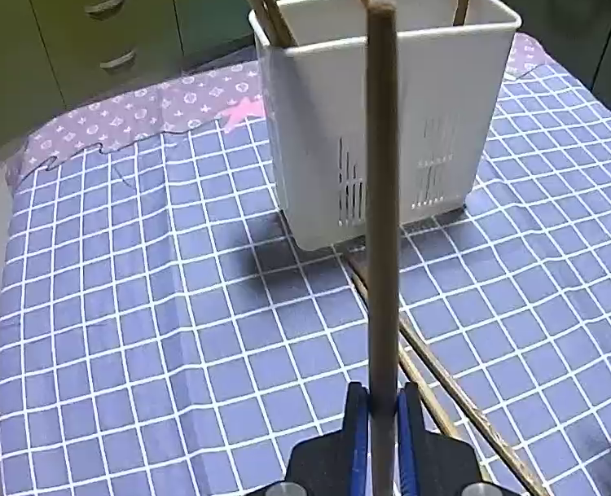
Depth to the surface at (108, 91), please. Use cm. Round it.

172 cm

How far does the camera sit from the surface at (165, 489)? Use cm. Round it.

25 cm

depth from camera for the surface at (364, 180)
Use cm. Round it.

31 cm

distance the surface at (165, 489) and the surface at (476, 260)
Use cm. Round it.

25 cm

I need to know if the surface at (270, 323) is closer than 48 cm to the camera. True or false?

true

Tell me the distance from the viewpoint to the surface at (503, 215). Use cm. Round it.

36 cm

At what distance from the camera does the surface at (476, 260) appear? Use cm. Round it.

34 cm

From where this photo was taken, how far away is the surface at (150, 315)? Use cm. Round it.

33 cm

